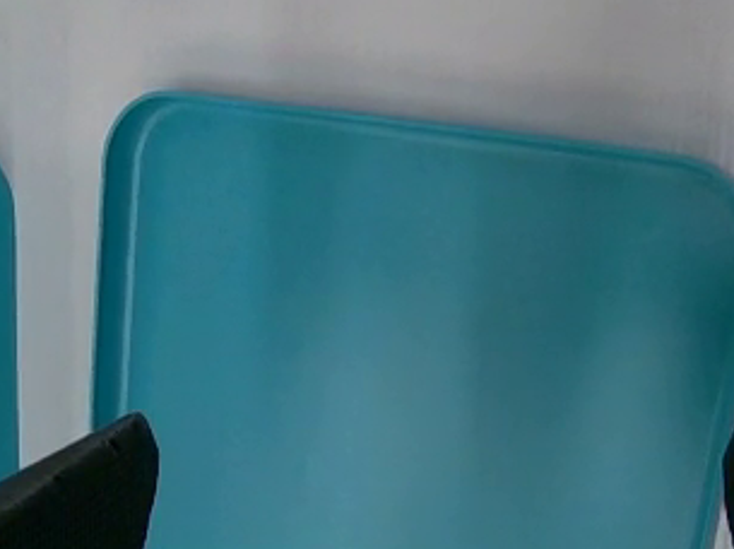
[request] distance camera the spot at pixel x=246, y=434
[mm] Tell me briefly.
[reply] From the viewpoint of this photo, the spot at pixel x=246, y=434 is 280 mm away.
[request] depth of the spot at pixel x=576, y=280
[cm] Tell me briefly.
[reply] The depth of the spot at pixel x=576, y=280 is 23.0 cm.
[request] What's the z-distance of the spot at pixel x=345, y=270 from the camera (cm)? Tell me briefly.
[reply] The spot at pixel x=345, y=270 is at a depth of 26.0 cm.
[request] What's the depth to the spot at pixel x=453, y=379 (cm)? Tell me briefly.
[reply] The spot at pixel x=453, y=379 appears at a camera distance of 24.8 cm.
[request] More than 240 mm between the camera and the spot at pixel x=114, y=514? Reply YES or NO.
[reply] NO
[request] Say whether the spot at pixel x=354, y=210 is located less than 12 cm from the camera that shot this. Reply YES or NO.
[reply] NO
